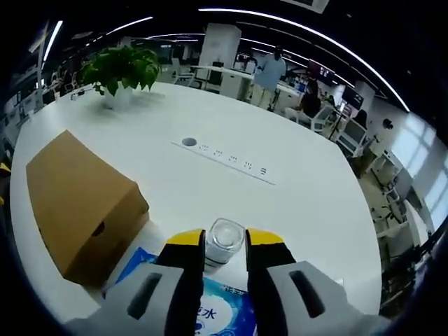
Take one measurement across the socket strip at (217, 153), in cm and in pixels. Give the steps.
True span: about 25.7 cm
Edges: (184, 140), (273, 176)
Span in pixels = sqrt((273 - 184)^2 + (176 - 140)^2) = 96 px
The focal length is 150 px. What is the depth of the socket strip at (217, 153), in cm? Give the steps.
Distance from the camera = focal length * true span / span in pixels = 150 * 25.7 / 96 = 40.2 cm
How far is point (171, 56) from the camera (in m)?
4.353
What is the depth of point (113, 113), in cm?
45.4
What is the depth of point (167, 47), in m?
4.063
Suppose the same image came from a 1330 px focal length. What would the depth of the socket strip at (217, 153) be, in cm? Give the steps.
Distance from the camera = focal length * true span / span in pixels = 1330 * 25.7 / 96 = 356.1 cm
